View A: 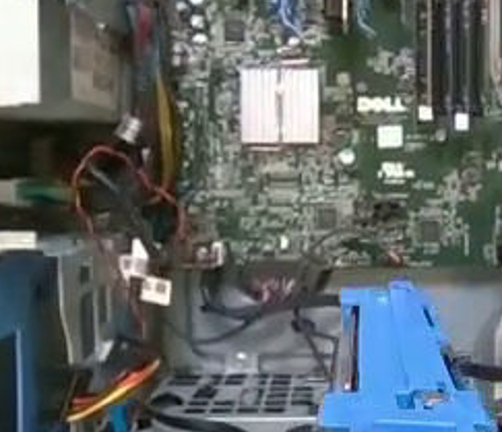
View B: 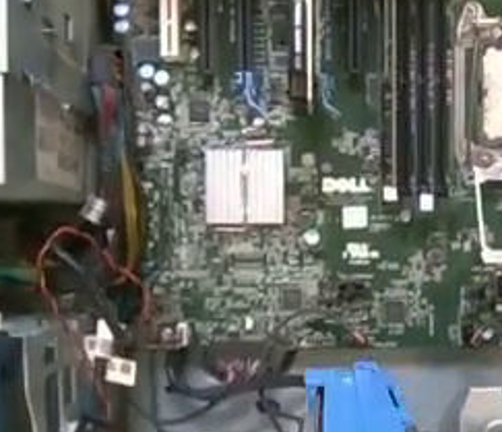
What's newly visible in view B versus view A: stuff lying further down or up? Up.
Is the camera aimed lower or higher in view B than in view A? Higher.
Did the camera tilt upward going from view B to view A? No.
